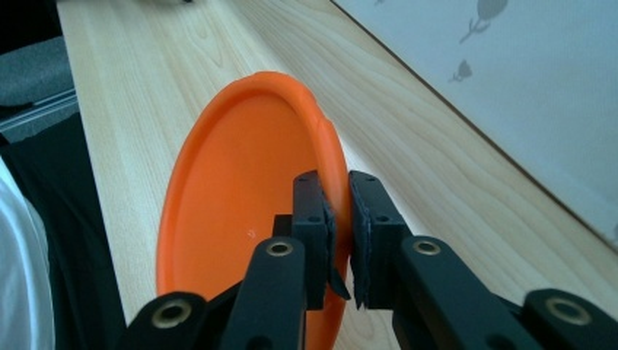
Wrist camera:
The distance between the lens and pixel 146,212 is 21.6 cm.
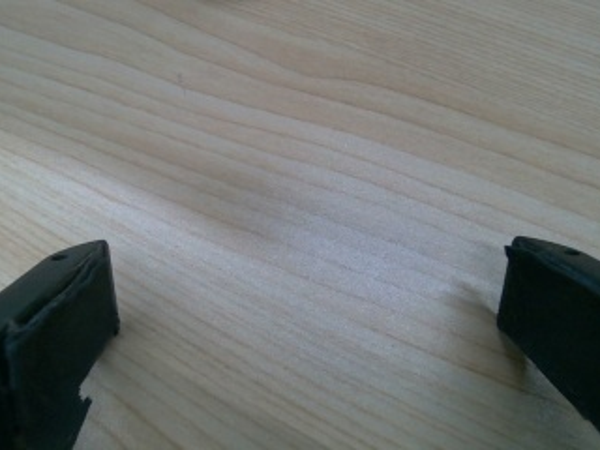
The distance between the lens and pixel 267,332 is 9.8 cm.
